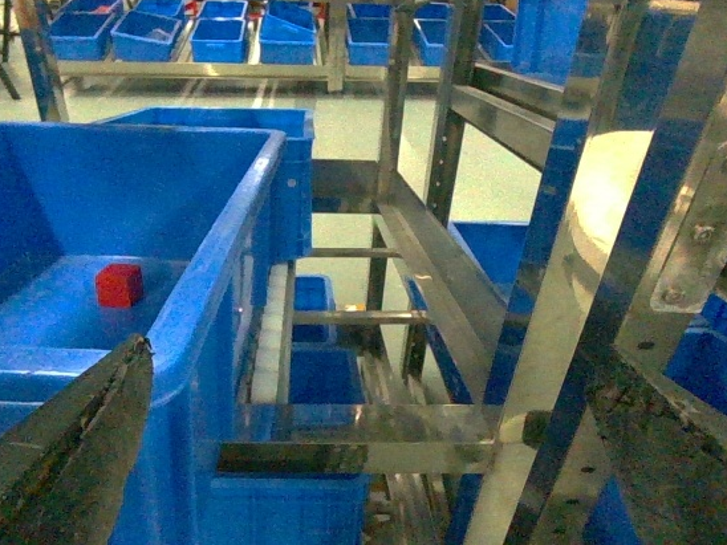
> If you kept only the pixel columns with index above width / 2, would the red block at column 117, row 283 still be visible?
No.
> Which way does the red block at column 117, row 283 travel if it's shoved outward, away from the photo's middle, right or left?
Left.
